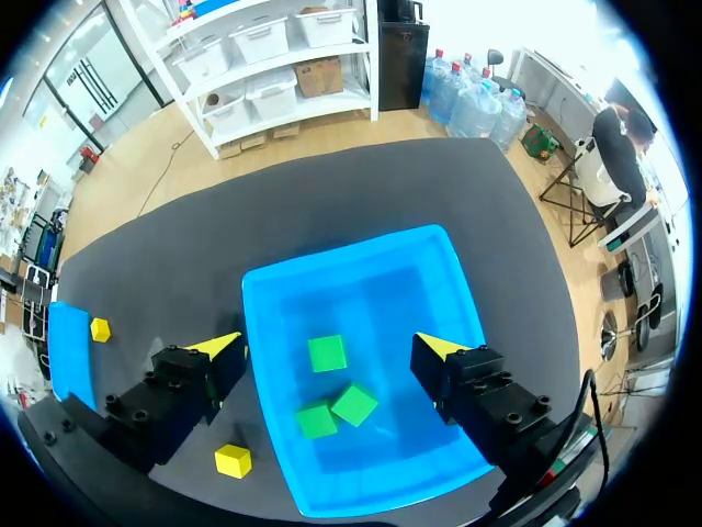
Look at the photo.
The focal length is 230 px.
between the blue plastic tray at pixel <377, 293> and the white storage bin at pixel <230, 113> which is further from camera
the white storage bin
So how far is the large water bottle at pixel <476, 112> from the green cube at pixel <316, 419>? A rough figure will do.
around 55 inches
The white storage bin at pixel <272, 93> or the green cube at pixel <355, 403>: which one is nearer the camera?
the green cube
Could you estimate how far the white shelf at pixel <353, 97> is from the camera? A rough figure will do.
around 48 inches
